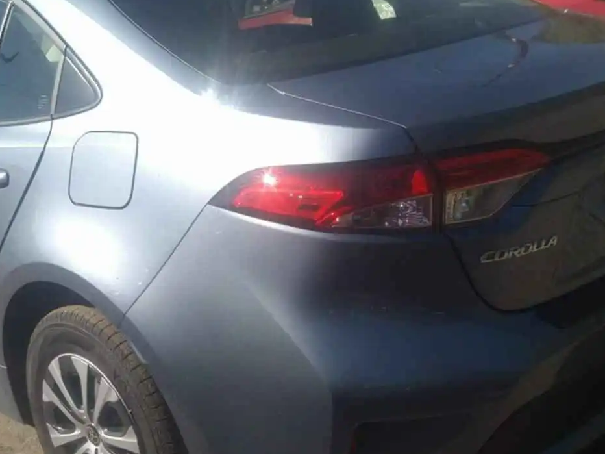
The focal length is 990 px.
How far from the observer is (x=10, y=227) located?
9.23ft

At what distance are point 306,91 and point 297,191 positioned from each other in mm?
317

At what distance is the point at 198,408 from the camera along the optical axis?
240cm

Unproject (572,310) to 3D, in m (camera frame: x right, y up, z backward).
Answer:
(0.63, -0.20, -2.37)

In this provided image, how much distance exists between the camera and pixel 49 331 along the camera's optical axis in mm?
2775

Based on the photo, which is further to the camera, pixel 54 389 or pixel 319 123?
pixel 54 389

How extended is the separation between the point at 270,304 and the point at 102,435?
0.81 m

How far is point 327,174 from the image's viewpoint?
2197 mm

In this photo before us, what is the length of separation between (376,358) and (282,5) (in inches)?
54.3

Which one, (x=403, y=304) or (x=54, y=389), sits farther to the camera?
(x=54, y=389)

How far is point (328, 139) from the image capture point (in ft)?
7.25

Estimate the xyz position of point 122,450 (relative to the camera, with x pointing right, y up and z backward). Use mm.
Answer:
(-502, -622, -2696)

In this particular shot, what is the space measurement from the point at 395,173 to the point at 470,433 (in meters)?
0.61

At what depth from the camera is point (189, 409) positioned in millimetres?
2422

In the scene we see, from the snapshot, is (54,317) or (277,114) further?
(54,317)

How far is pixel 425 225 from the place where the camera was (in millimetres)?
2199

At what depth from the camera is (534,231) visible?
2.29 meters

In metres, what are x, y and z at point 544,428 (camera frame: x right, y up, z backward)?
(0.58, -0.48, -2.38)

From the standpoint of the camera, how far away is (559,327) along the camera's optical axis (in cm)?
231

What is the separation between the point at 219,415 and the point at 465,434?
58 cm

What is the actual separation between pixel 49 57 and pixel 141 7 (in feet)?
1.04
